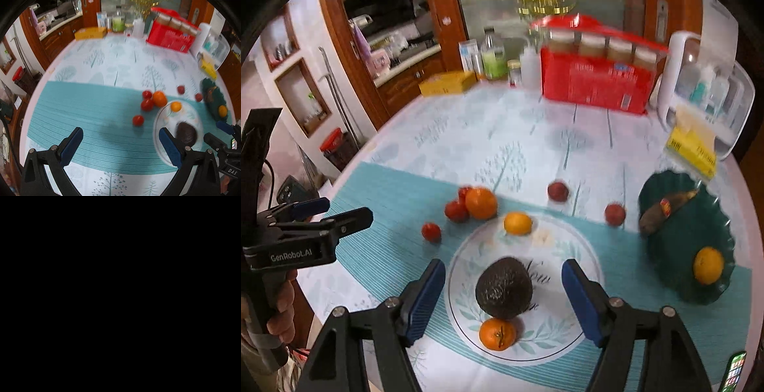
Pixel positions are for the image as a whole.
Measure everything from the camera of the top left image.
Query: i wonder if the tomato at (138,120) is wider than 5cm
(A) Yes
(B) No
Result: (B) No
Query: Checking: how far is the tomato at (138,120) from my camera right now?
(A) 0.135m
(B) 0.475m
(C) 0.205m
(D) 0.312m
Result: (C) 0.205m
